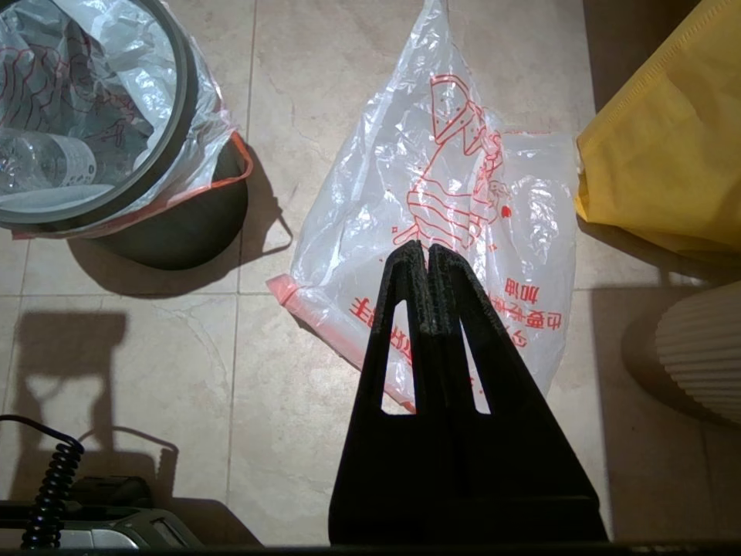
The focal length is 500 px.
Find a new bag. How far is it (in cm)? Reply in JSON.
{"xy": [448, 177], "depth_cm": 63.1}
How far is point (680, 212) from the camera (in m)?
0.546
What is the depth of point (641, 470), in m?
0.636
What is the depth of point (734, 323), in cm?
45.1
